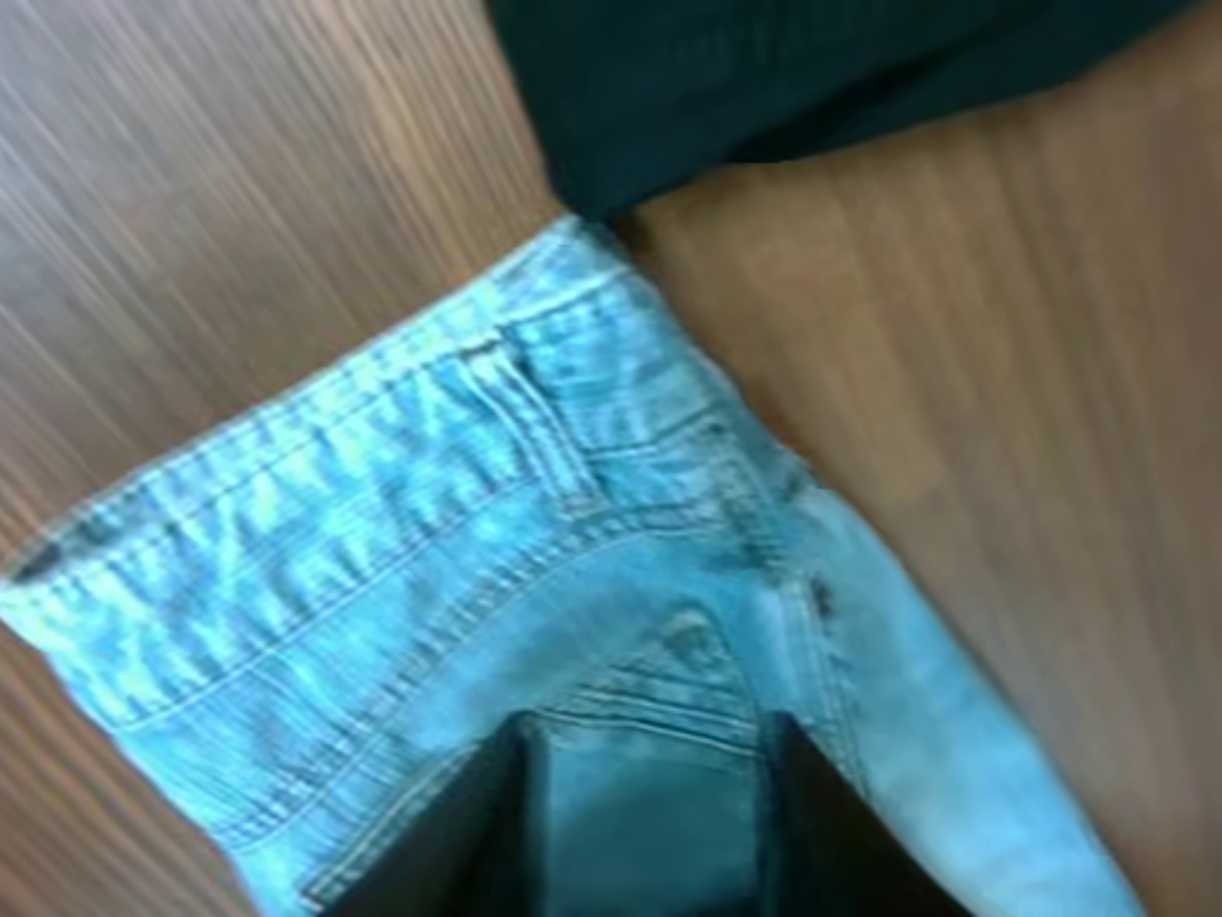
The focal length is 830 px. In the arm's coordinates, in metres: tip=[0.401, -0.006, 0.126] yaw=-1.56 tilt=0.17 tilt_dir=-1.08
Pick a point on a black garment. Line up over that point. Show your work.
Black garment: pixel (675, 87)
Spot straight below the gripper: (577, 397)
Error right in the picture ~ 0.017 m
Error up in the picture ~ 0.075 m
Picture right, in the arm's axes = (cos(yaw), sin(yaw)) = (cos(-1.56), sin(-1.56)) = (0.011, -1.000)
Picture up, in the arm's axes = (-sin(yaw), cos(yaw)) = (1.000, 0.011)
Move = error right * picture right + error up * picture up = 0.017 * (0.011, -1.000) + 0.075 * (1.000, 0.011) = (0.075, -0.016) m
New position = tip + move = (0.401, -0.006) + (0.075, -0.016) = (0.476, -0.022) m
Length of the move = sqrt(0.075**2 + (-0.016)**2) = 0.077 m
Lined up before moving (within 0.02 m)? 0.077 >= 0.02, so no
